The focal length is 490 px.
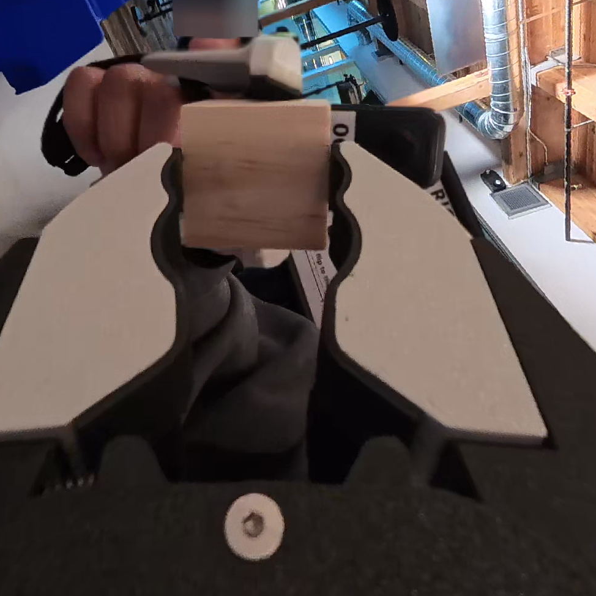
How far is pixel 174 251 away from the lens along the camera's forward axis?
0.334ft

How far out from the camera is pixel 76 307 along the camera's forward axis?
0.256 feet

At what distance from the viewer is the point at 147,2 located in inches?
145.30

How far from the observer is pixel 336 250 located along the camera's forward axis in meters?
0.11

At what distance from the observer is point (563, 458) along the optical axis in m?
0.07

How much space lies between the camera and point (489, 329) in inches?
3.15

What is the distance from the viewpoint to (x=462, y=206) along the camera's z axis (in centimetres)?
75.7

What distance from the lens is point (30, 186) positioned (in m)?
0.34
